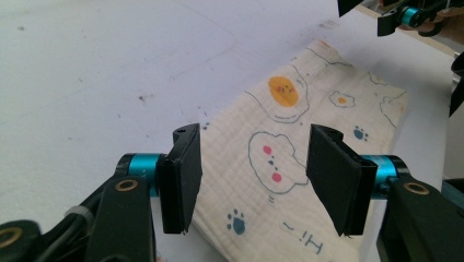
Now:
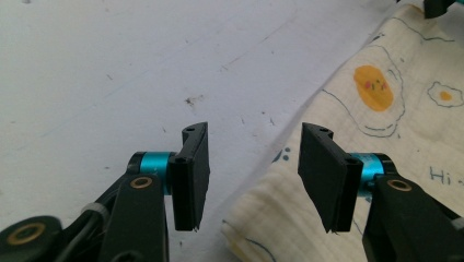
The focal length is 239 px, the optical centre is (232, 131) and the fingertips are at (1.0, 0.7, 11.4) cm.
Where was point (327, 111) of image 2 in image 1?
[243, 103]
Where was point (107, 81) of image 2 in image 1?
[78, 83]
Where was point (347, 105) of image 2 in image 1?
[259, 100]
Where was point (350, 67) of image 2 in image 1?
[267, 77]
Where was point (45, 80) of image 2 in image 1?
[28, 80]
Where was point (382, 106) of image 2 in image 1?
[290, 103]
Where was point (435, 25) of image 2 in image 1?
[337, 54]
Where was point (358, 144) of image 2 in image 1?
[267, 127]
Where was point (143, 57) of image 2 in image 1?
[109, 68]
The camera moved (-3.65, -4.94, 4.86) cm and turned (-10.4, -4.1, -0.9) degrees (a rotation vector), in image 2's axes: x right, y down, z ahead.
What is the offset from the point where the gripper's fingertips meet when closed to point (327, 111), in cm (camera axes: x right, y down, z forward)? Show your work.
In image 1: (243, 103)
Lens distortion: small
Corrected for the turn = (243, 103) rotated by (10.4, 4.1, 0.9) degrees = (262, 58)
Shift in x = 262 - 327 = -65 px
Pixels from centre = 262 - 232 = 30 px
Depth = (focal length * move right - pixels from centre * move ahead) / shift = (239 * (-3.65) - 30 * 4.86) / (-65) = (-872.35 - 145.8) / (-65) = -1018.15 / (-65) = 15.7 cm
Right of the camera = (x - centre x) * depth / focal length = (327 - 232) * 15.7 / 239 = 6.2 cm
Down from the camera = (y - centre y) * depth / focal length = (111 - 131) * 15.7 / 239 = -1.3 cm
From the fingertips = (right, down, depth) - fingertips = (6.2, -1.3, 15.7) - (1.0, 0.7, 11.4) = (5.2, -2.0, 4.3) cm
Between the fingers? no
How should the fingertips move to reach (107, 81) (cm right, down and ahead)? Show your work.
In image 1: (78, 83)
Lens distortion: small
Corrected for the turn = (78, 83) rotated by (10.4, 4.1, 0.9) degrees = (95, 36)
Shift in y = 36 - 81 = -45 px
Pixels from centre = 36 - 131 = -95 px
Depth = (focal length * move down - pixels from centre * move ahead) / shift = (239 * (-4.94) - (-95) * 4.86) / (-45) = (-1180.66 - (-461.7)) / (-45) = -718.96 / (-45) = 16.0 cm
Right of the camera = (x - centre x) * depth / focal length = (107 - 232) * 16.0 / 239 = -8.4 cm
Down from the camera = (y - centre y) * depth / focal length = (81 - 131) * 16.0 / 239 = -3.3 cm
From the fingertips = (right, down, depth) - fingertips = (-8.4, -3.3, 16.0) - (1.0, 0.7, 11.4) = (-9.4, -4.0, 4.6) cm
Between the fingers? no
